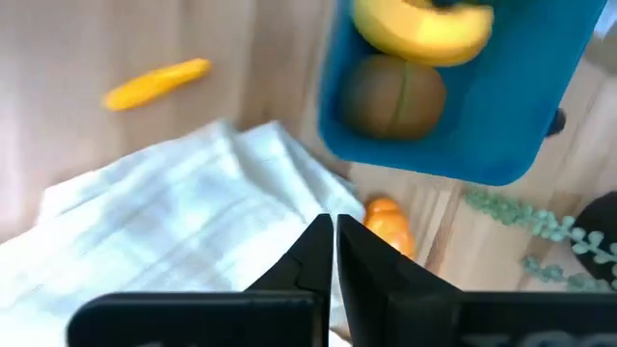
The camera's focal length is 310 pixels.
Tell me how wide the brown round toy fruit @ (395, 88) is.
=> 5.9 cm
